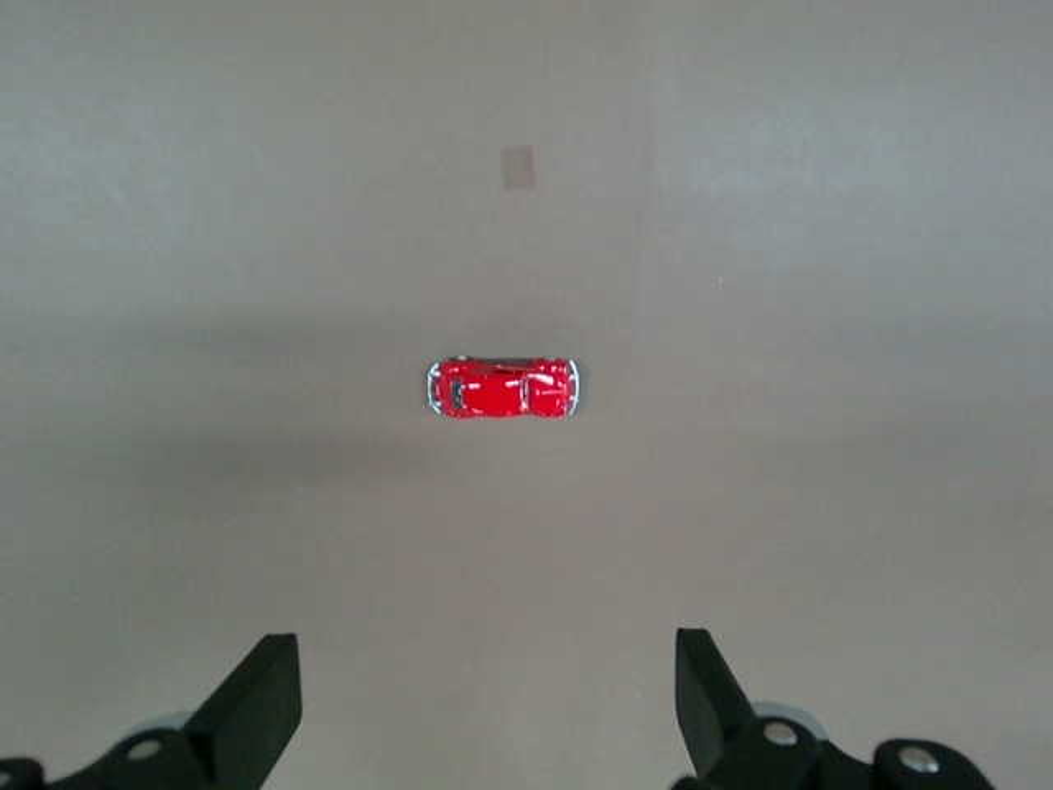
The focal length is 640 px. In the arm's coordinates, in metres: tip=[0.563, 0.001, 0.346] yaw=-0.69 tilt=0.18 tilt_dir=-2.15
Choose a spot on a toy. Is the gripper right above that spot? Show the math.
Toy: pixel (502, 389)
Spot straight below the gripper: (508, 367)
Offset right in the picture ≈ -0.004 m
Offset up in the picture ≈ -0.015 m
Picture right, in the arm's axes = (cos(yaw), sin(yaw)) = (cos(-0.69), sin(-0.69)) = (0.771, -0.637)
Picture up, in the arm's axes = (-sin(yaw), cos(yaw)) = (0.637, 0.771)
Move = offset right * picture right + offset up * picture up = -0.004 * (0.771, -0.637) + (-0.015) * (0.637, 0.771) = (-0.013, -0.009) m
New position = tip + move = (0.563, 0.001) + (-0.013, -0.009) = (0.550, -0.008) m
Length of the move = sqrt((-0.013)^2 + (-0.009)^2) = 0.016 m
Lined up (within 0.02 m)? 0.016 < 0.02, so yes
